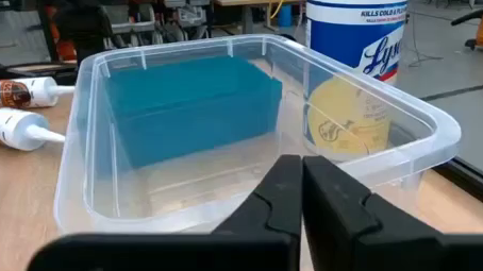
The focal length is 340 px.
Operator: Which side edge of the image is the Gorilla sealant tube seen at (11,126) not close to, left or right?
A: right
B: left
Robot: A
Operator: Would a sideways shift to the camera's right take the gripper toward or away from the Gorilla sealant tube?
A: away from
B: toward
Robot: A
